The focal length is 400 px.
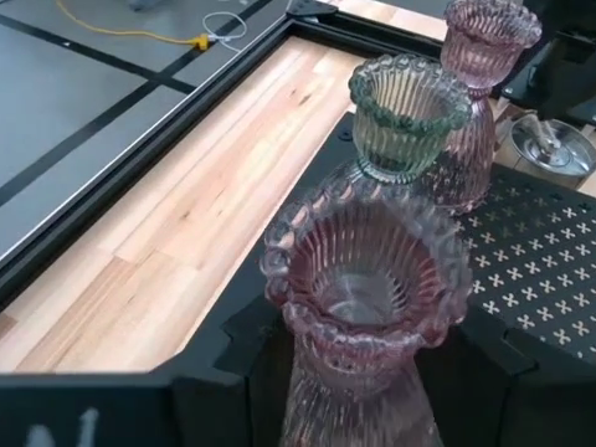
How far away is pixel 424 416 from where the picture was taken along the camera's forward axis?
0.340ft

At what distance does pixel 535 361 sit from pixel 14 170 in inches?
74.39

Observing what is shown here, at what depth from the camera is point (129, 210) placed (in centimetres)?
37.5

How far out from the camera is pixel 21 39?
7.027ft

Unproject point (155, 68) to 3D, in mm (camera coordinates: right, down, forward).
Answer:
(-713, -778, 2056)

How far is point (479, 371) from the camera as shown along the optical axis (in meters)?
0.07

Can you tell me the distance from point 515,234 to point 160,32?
2493 millimetres

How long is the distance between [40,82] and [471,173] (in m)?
2.25

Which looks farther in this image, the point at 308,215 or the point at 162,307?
the point at 162,307

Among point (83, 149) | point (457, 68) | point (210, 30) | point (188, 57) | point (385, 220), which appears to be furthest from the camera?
point (210, 30)

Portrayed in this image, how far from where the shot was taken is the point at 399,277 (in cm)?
8.6

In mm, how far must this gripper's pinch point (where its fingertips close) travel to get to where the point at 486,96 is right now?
121

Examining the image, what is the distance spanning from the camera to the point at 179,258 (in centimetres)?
34.7

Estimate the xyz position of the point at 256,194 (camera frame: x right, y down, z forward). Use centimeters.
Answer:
(-4.0, -2.8, 39.6)

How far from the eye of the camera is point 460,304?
0.08 m

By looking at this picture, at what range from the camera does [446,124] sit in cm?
11.9

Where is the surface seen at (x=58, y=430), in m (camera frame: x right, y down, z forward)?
(-0.022, 0.019, 0.037)

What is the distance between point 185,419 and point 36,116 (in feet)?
6.95

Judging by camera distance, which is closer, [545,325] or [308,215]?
[308,215]

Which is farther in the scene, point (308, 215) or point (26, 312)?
point (26, 312)

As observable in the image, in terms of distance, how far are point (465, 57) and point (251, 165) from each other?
28.4 cm

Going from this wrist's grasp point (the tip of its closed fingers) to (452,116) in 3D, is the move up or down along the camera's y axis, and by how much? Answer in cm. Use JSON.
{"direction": "up", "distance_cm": 5.3}

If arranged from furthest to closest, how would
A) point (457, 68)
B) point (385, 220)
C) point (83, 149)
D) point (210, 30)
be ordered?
point (210, 30)
point (83, 149)
point (457, 68)
point (385, 220)

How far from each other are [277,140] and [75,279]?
238 mm

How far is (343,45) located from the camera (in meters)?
0.57

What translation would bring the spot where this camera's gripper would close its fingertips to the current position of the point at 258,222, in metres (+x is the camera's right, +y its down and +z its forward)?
(-0.051, -0.021, 0.267)

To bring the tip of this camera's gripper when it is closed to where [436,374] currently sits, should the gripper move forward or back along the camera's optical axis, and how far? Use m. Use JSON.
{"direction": "back", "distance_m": 0.025}
